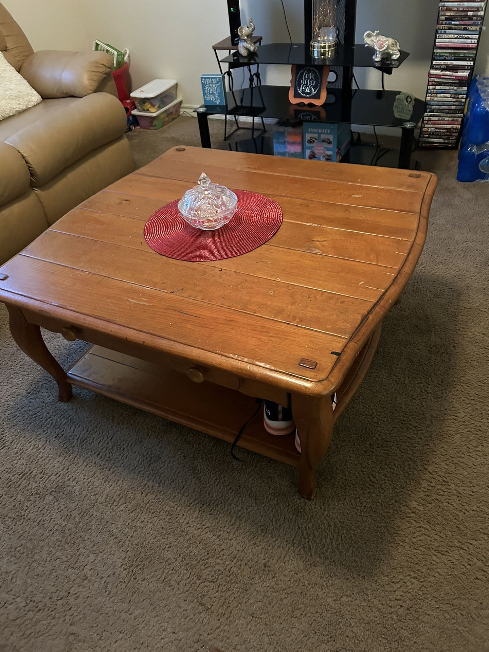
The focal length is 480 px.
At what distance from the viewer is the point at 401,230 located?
1.23 m

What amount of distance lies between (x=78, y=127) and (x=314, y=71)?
3.72 feet

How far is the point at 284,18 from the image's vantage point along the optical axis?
101 inches

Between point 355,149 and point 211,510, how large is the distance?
201cm

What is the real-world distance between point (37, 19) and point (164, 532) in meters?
3.18

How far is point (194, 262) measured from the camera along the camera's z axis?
1.21 meters

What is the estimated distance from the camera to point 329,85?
253 cm

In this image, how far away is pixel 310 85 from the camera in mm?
2316

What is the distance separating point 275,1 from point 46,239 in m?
2.02

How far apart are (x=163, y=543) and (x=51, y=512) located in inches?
12.5

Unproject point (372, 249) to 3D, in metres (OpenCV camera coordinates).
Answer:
(0.31, -0.19, 1.18)

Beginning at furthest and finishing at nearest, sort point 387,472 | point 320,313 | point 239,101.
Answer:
point 239,101, point 387,472, point 320,313

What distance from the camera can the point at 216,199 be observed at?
1319 mm

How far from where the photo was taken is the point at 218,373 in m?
1.02

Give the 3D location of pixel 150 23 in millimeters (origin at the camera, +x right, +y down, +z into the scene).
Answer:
(-592, -1901, 3016)

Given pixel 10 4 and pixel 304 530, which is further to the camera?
pixel 10 4

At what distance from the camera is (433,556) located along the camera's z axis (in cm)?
106

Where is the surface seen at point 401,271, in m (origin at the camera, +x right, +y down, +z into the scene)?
(0.36, -0.12, 1.11)

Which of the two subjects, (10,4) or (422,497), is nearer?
(422,497)

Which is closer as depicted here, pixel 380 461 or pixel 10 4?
pixel 380 461

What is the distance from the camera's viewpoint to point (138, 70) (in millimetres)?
3256

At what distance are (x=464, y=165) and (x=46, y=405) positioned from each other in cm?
204

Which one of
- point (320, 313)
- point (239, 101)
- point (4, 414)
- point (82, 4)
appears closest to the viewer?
point (320, 313)
